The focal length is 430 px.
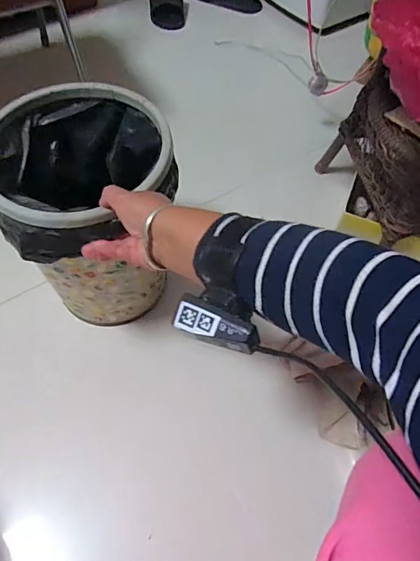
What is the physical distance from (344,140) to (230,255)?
62.2 centimetres

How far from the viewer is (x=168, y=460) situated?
0.775 metres

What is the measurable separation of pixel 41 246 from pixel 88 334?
1.079 ft

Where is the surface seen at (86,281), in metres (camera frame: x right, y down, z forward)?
(-0.172, 0.001, 0.589)

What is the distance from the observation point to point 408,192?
665 millimetres

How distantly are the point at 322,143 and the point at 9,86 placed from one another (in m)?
0.911

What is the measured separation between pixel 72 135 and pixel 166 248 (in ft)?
1.072

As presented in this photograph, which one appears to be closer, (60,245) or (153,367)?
(60,245)

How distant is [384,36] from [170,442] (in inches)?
27.09

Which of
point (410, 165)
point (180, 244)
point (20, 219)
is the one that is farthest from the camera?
point (410, 165)

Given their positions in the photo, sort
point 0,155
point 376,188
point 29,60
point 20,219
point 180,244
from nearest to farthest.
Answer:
point 180,244, point 20,219, point 0,155, point 376,188, point 29,60

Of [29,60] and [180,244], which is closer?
[180,244]

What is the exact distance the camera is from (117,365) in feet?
2.595

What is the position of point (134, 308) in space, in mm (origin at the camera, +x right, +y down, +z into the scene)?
(-124, 46, 696)

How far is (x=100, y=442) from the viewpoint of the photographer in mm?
781

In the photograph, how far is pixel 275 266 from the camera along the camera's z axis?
316 millimetres

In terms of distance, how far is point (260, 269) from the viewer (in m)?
0.317

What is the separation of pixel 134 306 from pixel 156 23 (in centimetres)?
105.2

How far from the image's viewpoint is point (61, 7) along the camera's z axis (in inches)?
34.91

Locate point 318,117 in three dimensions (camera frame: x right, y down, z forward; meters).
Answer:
(0.264, -0.395, 1.047)

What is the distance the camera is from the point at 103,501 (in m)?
0.760

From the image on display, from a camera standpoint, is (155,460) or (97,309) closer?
(97,309)

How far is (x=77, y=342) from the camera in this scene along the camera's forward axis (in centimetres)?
77.8
